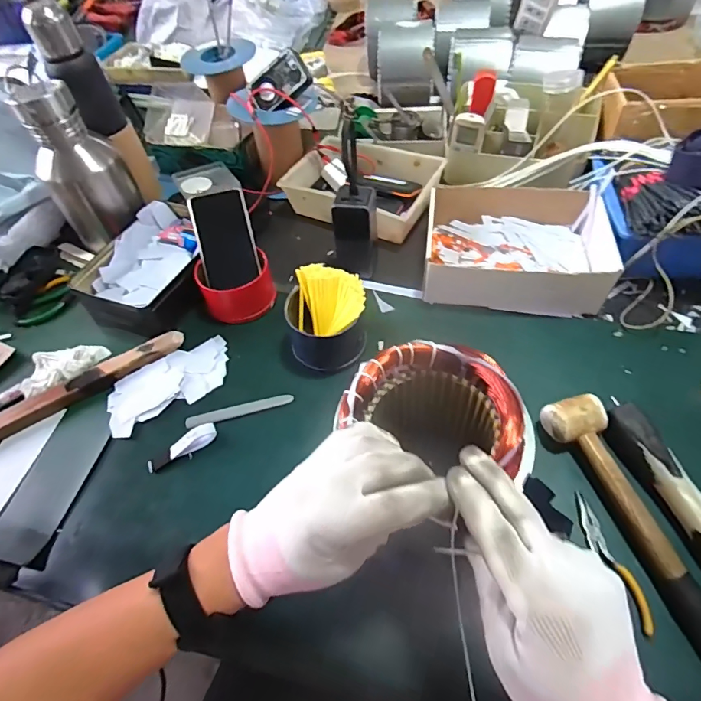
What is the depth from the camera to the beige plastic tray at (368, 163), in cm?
74.6
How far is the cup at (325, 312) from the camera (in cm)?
55.9
